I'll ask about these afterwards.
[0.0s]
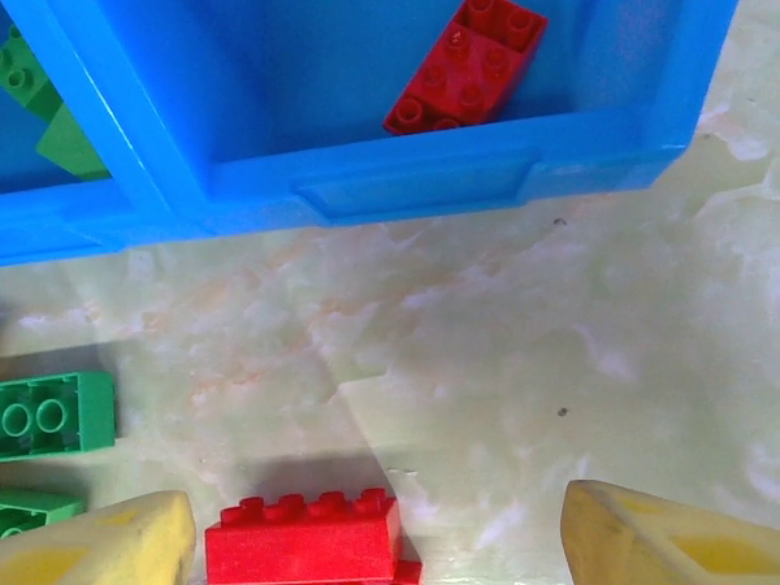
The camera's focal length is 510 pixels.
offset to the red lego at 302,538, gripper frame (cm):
2.3 left, 6.5 down, 5.0 forward
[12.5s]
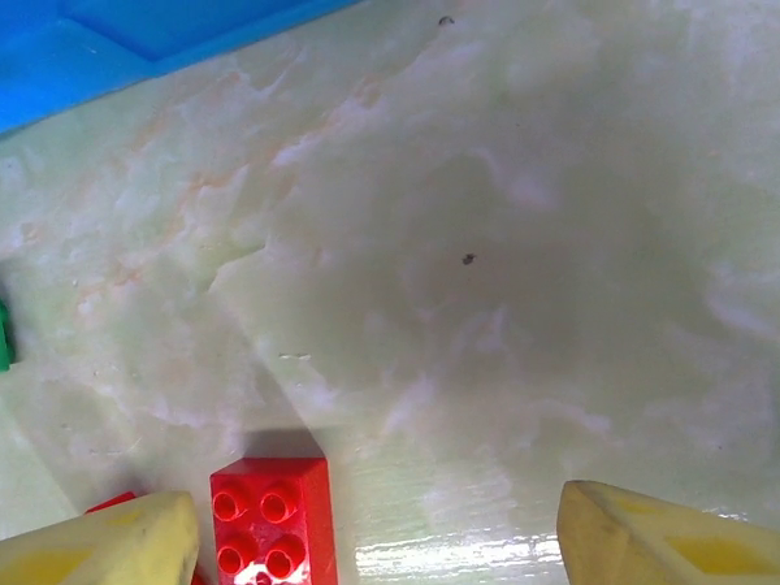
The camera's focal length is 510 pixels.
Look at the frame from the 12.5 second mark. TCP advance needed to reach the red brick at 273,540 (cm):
3.7
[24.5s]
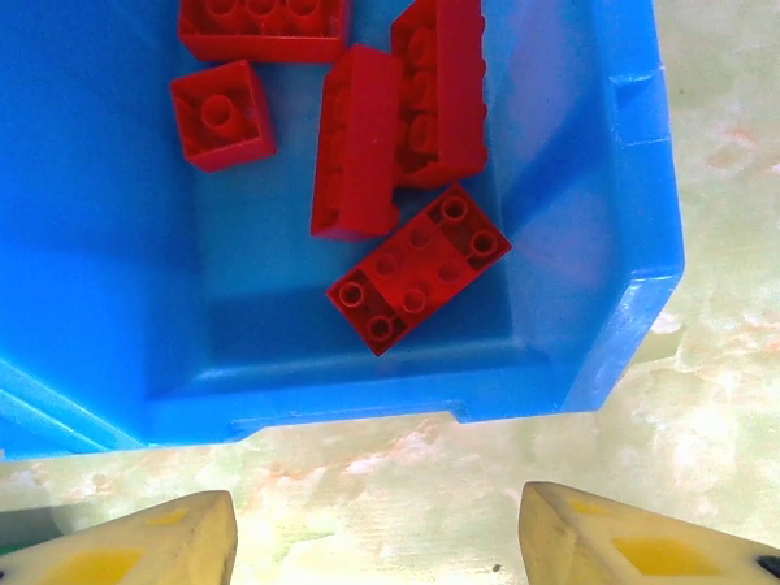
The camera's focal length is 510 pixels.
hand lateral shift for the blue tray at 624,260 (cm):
4.6 right
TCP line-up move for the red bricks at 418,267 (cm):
1.7 right, 0.9 up
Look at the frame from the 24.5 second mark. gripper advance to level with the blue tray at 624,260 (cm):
2.0
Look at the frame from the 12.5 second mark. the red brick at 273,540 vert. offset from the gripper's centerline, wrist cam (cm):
5.0 down
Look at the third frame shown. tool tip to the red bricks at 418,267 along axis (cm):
10.7
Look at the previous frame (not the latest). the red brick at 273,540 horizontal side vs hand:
left
